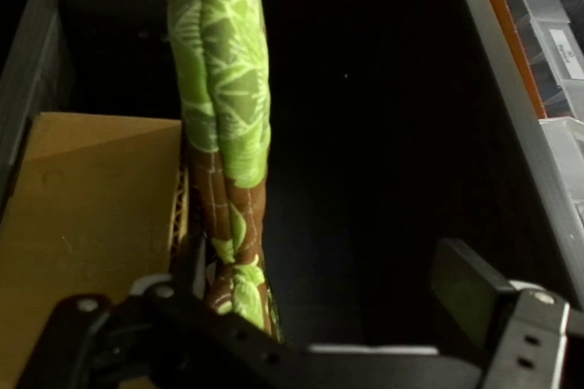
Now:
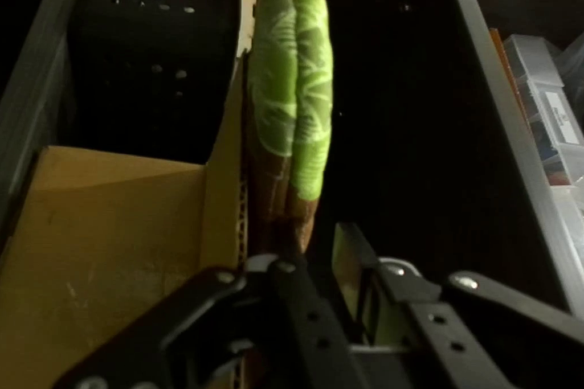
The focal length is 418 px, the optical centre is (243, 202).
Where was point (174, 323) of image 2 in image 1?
on the gripper
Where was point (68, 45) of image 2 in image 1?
[61, 20]
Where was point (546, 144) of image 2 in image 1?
[550, 83]
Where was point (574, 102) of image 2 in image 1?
[583, 37]
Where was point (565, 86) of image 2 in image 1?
[571, 22]
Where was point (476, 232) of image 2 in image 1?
[468, 170]
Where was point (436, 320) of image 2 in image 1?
on the gripper
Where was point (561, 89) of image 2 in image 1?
[567, 25]
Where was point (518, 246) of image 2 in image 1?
[504, 177]
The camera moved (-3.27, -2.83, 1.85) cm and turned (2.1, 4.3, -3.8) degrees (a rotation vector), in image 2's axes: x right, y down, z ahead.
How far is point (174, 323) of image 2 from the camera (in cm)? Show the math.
Match in image 1: it moves with the camera, so can't triangulate
Depth ≈ 9.8 cm
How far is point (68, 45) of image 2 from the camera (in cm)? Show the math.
Match in image 1: (61, 20)
Lens distortion: small
Without the rotation = (61, 20) rotated by (-2.1, -4.3, 3.8) degrees = (38, 19)
Parallax in x = 38 - 68 = -30 px
Pixels from centre = 38 - 243 = -205 px
Depth = (focal length × move right - pixels from centre × move ahead) / parallax = (418 × (-3.27) - (-205) × 1.85) / (-30) = (-1366.86 - (-379.25)) / (-30) = -987.61 / (-30) = 32.9 cm
